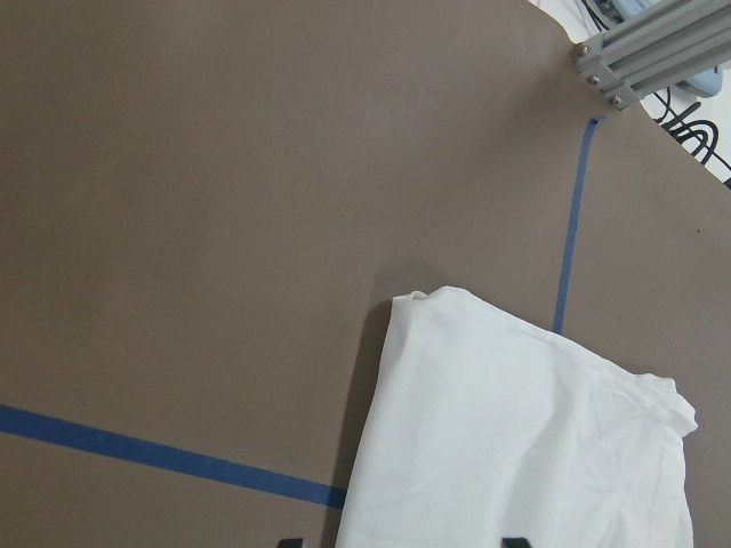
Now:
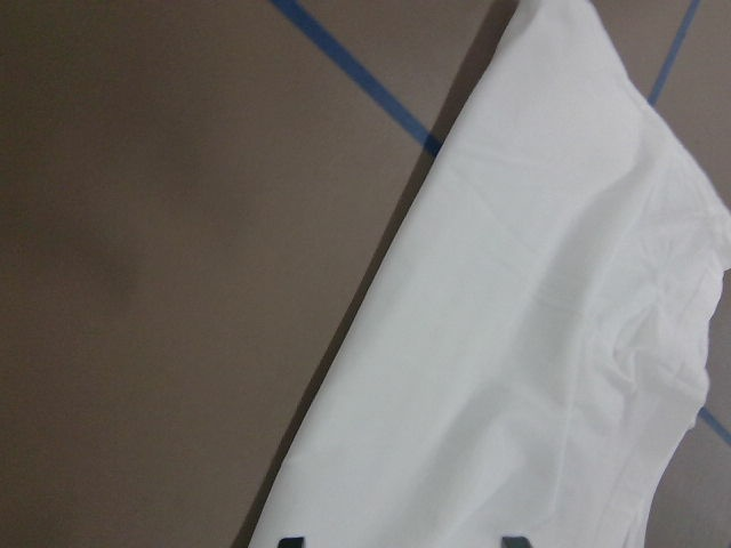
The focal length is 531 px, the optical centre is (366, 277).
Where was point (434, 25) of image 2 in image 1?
[308, 383]
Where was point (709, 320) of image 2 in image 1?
[682, 497]
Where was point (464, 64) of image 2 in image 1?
[349, 402]
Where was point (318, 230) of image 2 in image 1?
out of view
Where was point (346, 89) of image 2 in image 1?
[226, 500]
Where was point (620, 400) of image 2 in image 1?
out of view
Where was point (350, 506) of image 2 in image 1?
out of view
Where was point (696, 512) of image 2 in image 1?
out of view
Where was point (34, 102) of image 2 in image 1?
out of view
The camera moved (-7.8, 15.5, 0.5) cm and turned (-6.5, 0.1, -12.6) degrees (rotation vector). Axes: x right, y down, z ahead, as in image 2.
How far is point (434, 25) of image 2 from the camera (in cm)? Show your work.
In image 1: (308, 383)
Lens distortion: small
Without the rotation = (308, 383) rotated by (6.5, -0.1, 12.6) degrees = (293, 307)
Shift in y = 307 - 25 = 282 px
Pixels from centre = 307 - 277 = 30 px
Depth = (focal length × move down - pixels from centre × move ahead) / shift = (531 × 15.5 - 30 × 0.5) / 282 = (8230.5 - 15) / 282 = 8215.5 / 282 = 29.1 cm
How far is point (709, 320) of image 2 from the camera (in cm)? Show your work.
In image 1: (682, 497)
Lens distortion: small
Without the rotation = (682, 497) rotated by (6.5, -0.1, 12.6) degrees = (620, 489)
Shift in y = 489 - 320 = 169 px
Pixels from centre = 489 - 277 = 212 px
Depth = (focal length × move down - pixels from centre × move ahead) / shift = (531 × 15.5 - 212 × 0.5) / 169 = (8230.5 - 106) / 169 = 8124.5 / 169 = 48.1 cm
